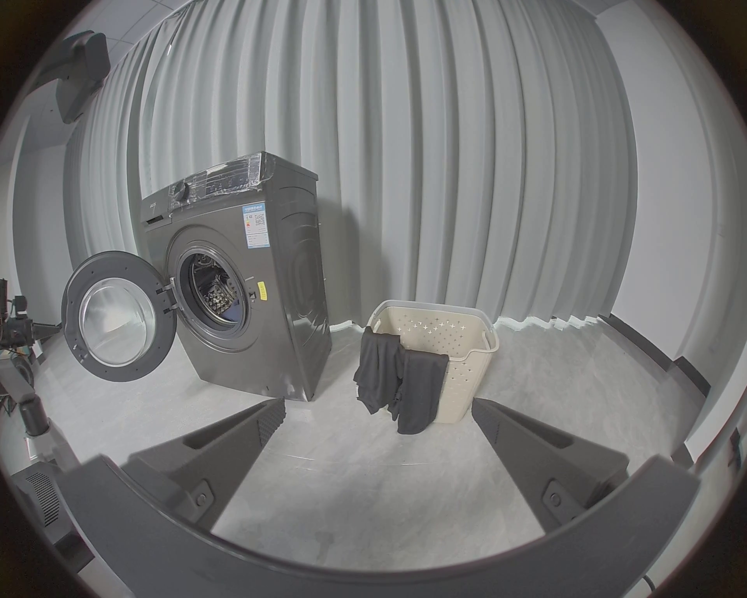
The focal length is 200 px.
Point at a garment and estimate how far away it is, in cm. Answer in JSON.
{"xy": [377, 374], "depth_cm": 53.2}
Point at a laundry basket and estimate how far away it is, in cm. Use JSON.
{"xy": [463, 333], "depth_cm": 72.6}
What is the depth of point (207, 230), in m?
0.465
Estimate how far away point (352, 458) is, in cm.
53.3
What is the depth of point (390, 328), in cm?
79.1
